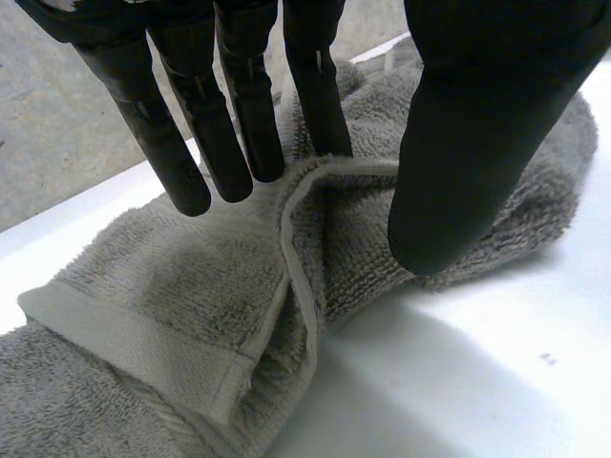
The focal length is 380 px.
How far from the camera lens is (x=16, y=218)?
20.25 inches

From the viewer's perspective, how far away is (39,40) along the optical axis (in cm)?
48.5

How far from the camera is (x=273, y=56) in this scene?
2.187 feet

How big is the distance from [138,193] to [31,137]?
173mm

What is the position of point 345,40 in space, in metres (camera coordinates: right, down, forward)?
(0.077, -0.382, 0.742)

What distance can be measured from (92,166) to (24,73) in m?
0.138

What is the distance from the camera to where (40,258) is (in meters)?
0.416

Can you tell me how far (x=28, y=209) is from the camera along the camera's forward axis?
52.0 centimetres

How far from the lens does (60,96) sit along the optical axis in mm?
510

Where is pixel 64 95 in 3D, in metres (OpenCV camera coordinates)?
(-0.334, -0.189, 0.513)

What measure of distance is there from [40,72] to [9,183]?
156 millimetres

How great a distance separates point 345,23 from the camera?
2.403ft

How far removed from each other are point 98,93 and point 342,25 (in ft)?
1.525

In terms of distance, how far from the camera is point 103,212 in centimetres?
47.1

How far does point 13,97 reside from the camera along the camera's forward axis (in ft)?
1.588

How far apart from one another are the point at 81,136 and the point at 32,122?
5.8 centimetres

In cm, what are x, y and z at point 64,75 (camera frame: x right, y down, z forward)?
(-33.1, -21.4, 50.7)
